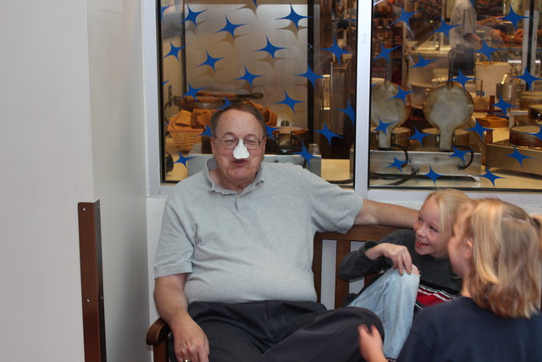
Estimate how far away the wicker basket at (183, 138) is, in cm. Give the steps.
Opposite edges: (168, 130), (203, 130)
Physical size ≈ 14.0 cm
Apparent size = 203 - 168 = 35 px
Focal length ≈ 680 px
Depth = focal length * physical size / apparent size = 680 * 14.0 / 35 = 272.0 cm
